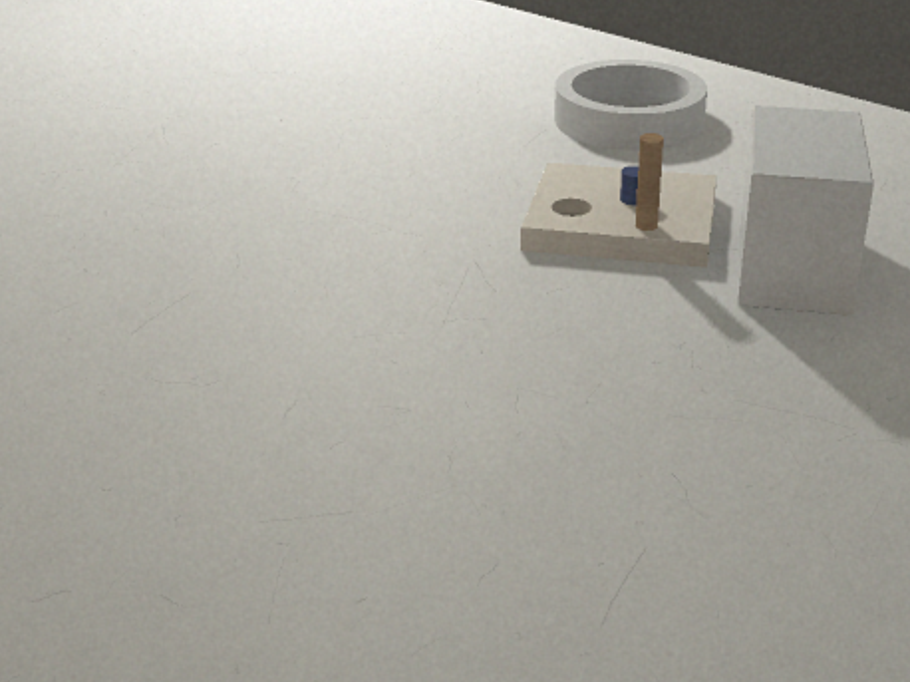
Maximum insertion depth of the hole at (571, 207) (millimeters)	9
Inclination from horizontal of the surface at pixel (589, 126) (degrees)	90
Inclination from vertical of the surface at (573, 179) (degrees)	90
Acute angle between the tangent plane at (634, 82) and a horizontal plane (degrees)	90
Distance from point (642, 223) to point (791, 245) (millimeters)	86
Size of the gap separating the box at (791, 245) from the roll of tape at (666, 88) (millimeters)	108
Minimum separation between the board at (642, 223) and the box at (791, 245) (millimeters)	15
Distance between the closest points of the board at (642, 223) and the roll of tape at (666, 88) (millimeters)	56
